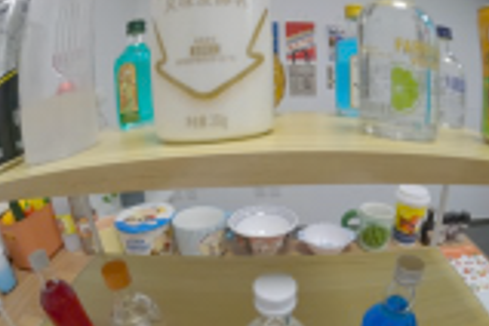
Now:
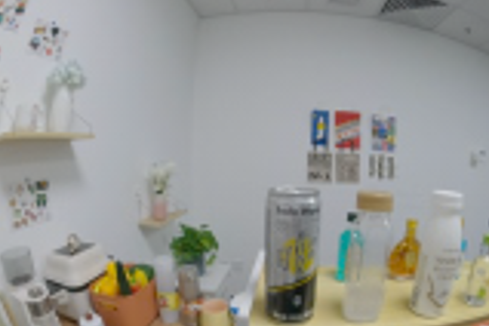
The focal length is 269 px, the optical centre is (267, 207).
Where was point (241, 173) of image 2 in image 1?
hidden
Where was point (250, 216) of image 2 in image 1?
hidden
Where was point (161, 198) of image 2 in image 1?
hidden
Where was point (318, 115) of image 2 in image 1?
hidden
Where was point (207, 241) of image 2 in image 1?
hidden
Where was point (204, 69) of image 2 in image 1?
out of view
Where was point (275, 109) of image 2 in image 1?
hidden
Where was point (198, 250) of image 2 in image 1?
hidden
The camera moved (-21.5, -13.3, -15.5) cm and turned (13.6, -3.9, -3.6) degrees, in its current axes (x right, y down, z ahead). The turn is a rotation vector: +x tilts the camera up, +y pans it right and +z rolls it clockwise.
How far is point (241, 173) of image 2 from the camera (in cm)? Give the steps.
Match in image 1: hidden, so can't triangulate
Estimated depth: about 208.9 cm
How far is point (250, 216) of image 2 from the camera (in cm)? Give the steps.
Match in image 1: hidden, so can't triangulate
Estimated depth: about 214.0 cm
